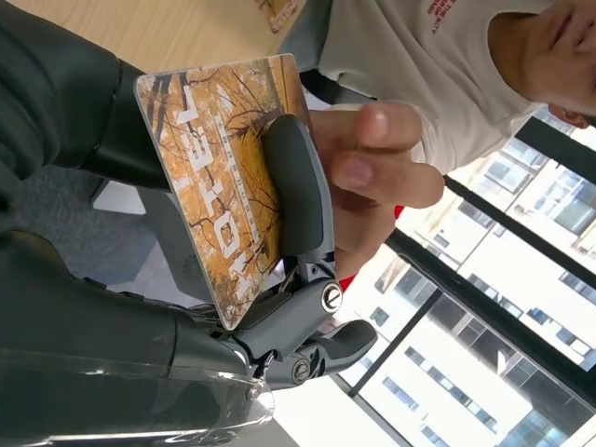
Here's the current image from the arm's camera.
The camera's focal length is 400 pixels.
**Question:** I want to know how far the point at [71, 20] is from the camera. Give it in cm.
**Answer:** about 37.6 cm

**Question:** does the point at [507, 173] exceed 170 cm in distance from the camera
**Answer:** yes

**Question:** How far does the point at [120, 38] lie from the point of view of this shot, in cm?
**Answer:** about 42.1 cm

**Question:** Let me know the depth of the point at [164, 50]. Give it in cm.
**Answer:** about 46.9 cm

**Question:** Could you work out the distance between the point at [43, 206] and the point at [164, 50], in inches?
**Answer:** about 47.4 in

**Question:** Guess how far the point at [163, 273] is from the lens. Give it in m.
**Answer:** about 2.281 m

